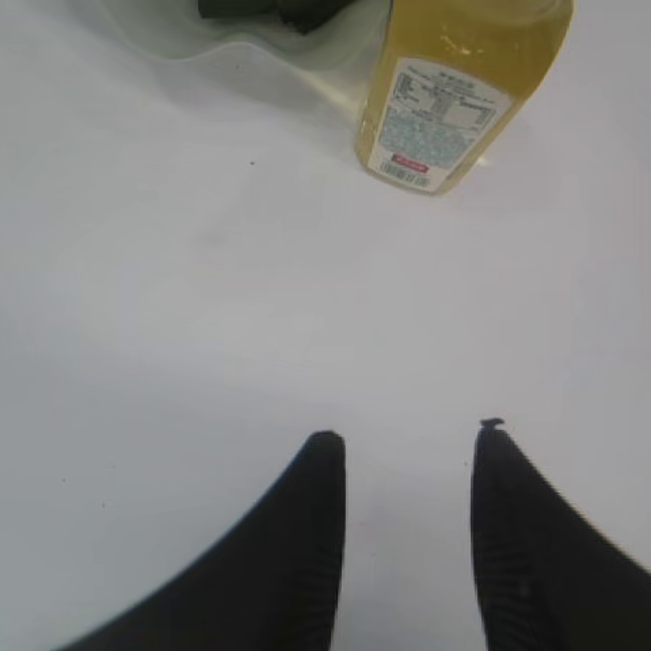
> How far is the bottle at x=461, y=61 laterally from where the fingertips are? Use a full sentence.
Measured left/right from the fingertips, the bottle at x=461, y=61 sits 0.7 inches right.
> How much more forward travel do the fingers need to be level with the bottle at x=461, y=61? Use a full sentence.
Measured along the approach axis, the fingertips are short of the bottle at x=461, y=61 by 5.3 inches.
> wrist camera vertical offset from the gripper axis to the bottle at x=461, y=61
Use a full sentence.
The end-effector-frame vertical offset from the gripper line to the bottle at x=461, y=61 comes out to 2.7 inches up.
